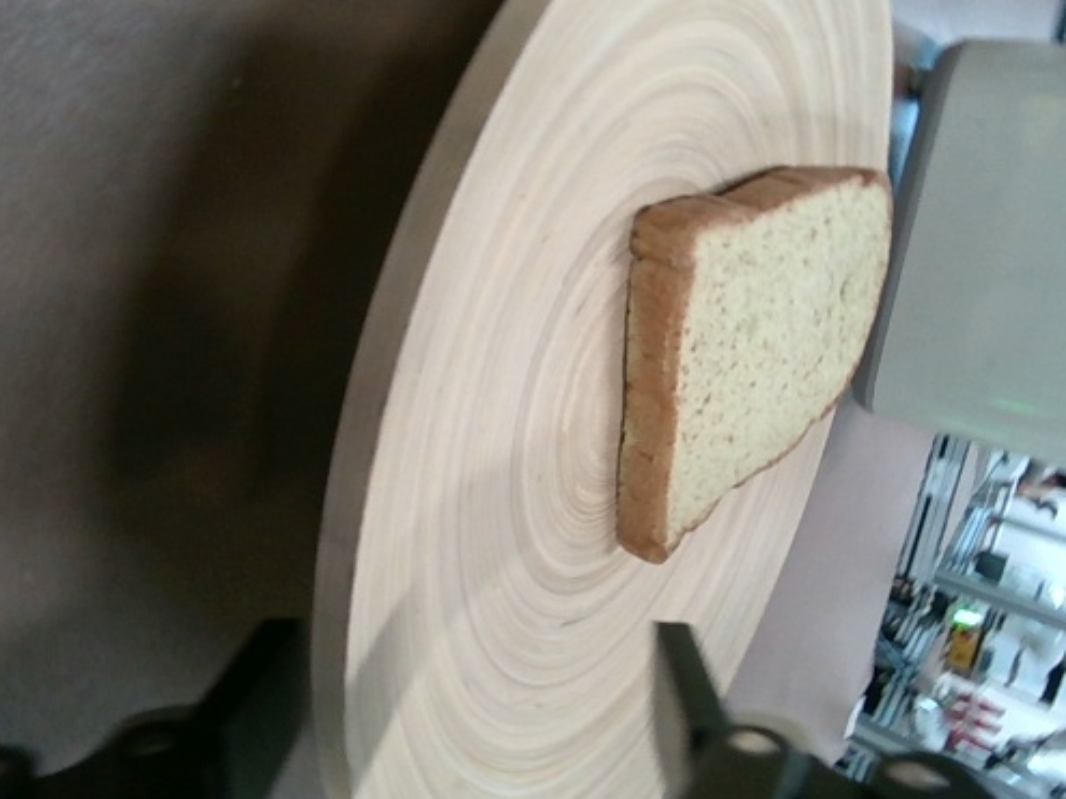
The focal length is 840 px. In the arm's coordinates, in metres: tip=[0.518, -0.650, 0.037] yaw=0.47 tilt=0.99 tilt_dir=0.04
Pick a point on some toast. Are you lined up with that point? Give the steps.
Toast: pixel (748, 354)
Spot straight below the gripper: (413, 654)
Error right in the picture ≈ 0.154 m
Error up in the picture ≈ 0.012 m
Picture right, in the arm's axes = (cos(yaw), sin(yaw)) = (cos(0.47), sin(0.47)) = (0.892, 0.453)
Picture up, in the arm's axes = (-sin(yaw), cos(yaw)) = (-0.453, 0.892)
Move = error right * picture right + error up * picture up = 0.154 * (0.892, 0.453) + 0.012 * (-0.453, 0.892) = (0.132, 0.080) m
New position = tip + move = (0.518, -0.650) + (0.132, 0.080) = (0.650, -0.570) m
Distance to move = sqrt(0.132^2 + 0.080^2) = 0.154 m
Lined up (within 0.02 m)? 0.154 >= 0.02, so no
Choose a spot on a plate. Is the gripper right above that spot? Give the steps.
Plate: pixel (543, 386)
Spot straight below the gripper: (413, 654)
Error right in the picture ≈ 0.063 m
Error up in the picture ≈ 0.033 m
Picture right, in the arm's axes = (cos(yaw), sin(yaw)) = (cos(0.47), sin(0.47)) = (0.892, 0.453)
Picture up, in the arm's axes = (-sin(yaw), cos(yaw)) = (-0.453, 0.892)
Move = error right * picture right + error up * picture up = 0.063 * (0.892, 0.453) + 0.033 * (-0.453, 0.892) = (0.041, 0.058) m
New position = tip + move = (0.518, -0.650) + (0.041, 0.058) = (0.559, -0.592) m
Distance to move = sqrt(0.041^2 + 0.058^2) = 0.071 m
Lined up (within 0.02 m)? 0.071 >= 0.02, so no
